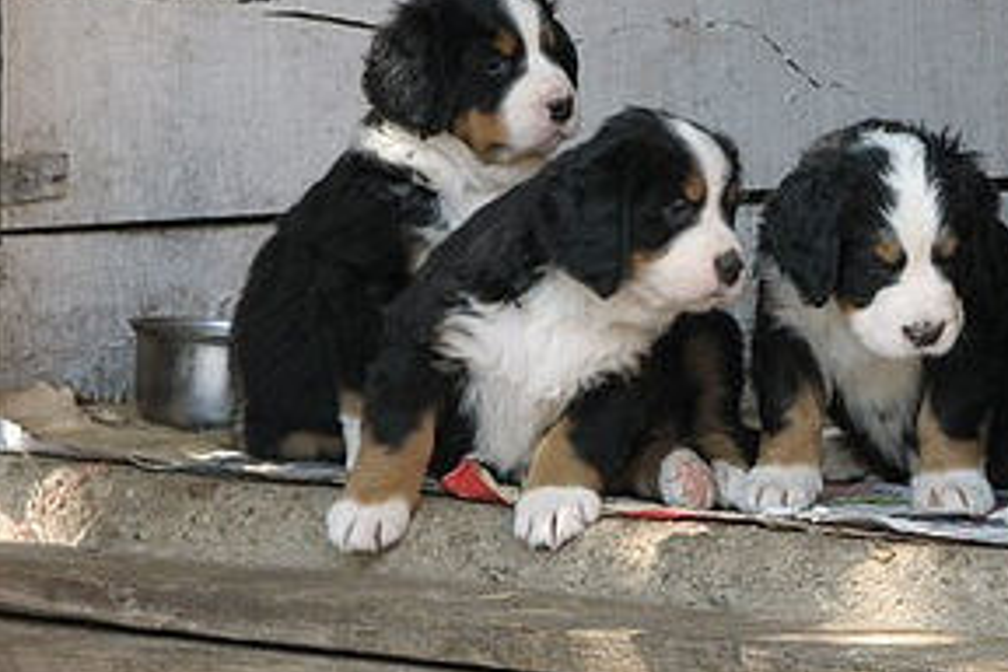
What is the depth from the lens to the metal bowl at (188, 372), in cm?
718.8
